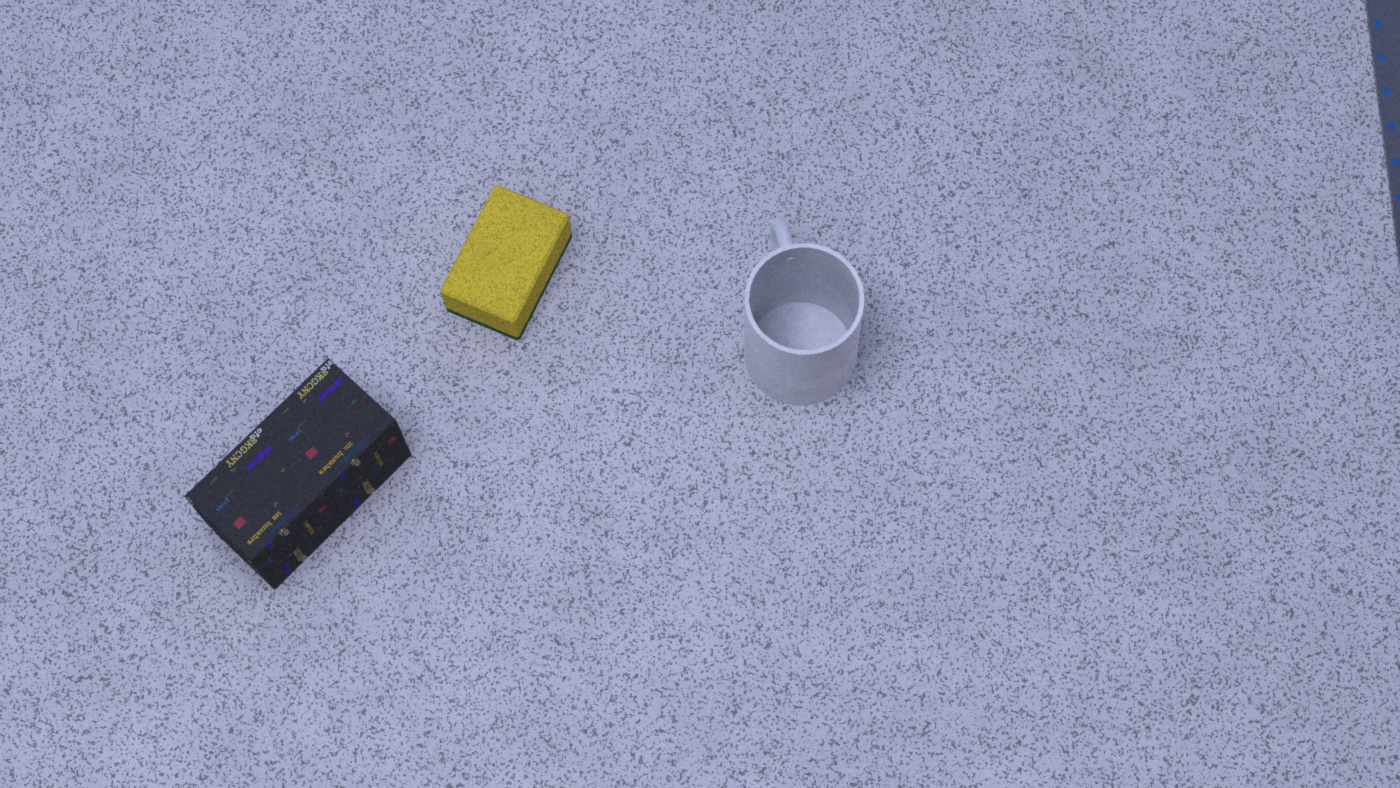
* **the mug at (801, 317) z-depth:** 155 cm
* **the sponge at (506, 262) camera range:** 153 cm
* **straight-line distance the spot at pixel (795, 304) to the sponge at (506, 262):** 20 cm
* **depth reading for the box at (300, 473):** 144 cm
